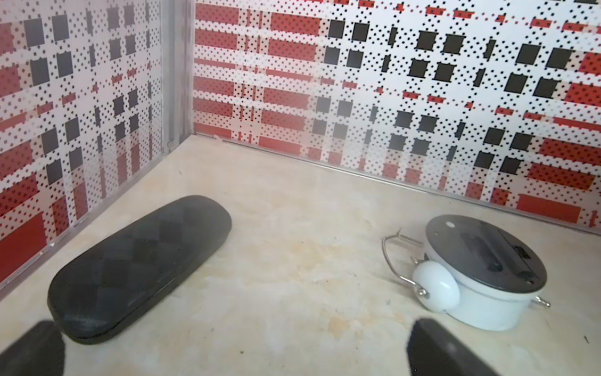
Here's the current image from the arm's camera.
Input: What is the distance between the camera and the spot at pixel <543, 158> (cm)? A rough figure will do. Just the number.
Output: 52
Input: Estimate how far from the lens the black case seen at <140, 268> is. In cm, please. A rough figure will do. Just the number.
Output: 26
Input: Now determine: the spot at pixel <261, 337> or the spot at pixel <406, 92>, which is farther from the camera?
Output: spot at pixel <406, 92>
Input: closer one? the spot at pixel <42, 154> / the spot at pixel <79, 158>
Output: spot at pixel <42, 154>
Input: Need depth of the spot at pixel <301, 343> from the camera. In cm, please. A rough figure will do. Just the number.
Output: 29
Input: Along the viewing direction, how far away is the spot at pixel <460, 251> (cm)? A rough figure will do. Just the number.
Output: 34
